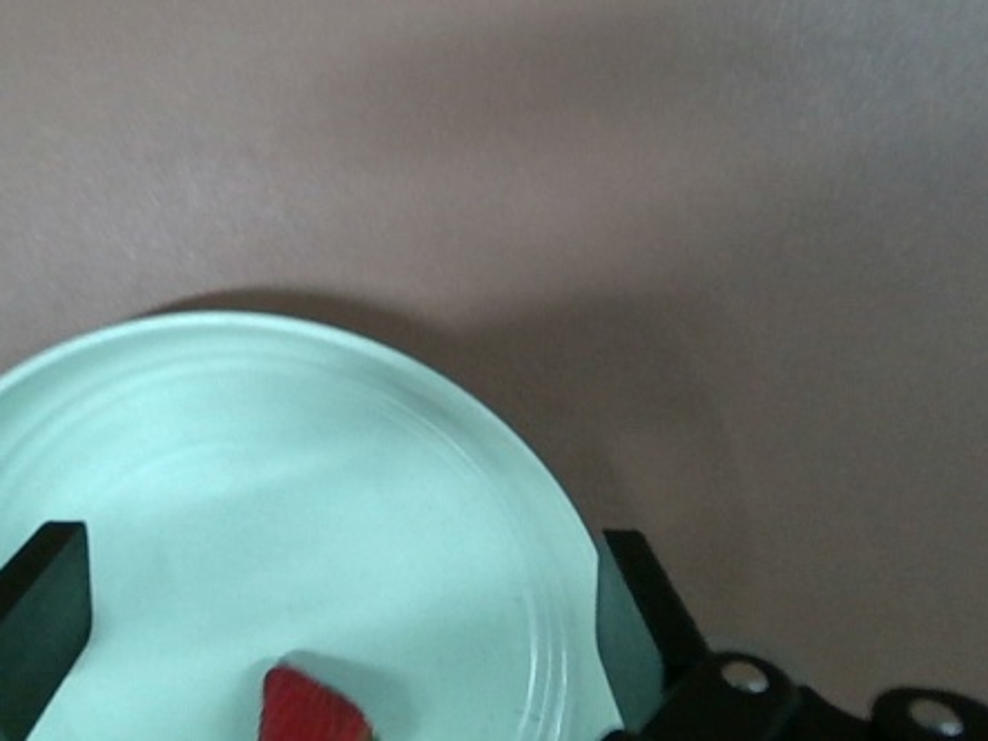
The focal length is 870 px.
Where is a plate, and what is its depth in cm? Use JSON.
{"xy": [237, 443], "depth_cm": 23.2}
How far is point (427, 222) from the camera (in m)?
0.230
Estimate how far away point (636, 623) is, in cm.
12.5
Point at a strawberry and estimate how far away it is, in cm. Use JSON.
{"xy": [317, 730], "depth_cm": 22.8}
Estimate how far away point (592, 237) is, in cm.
22.9
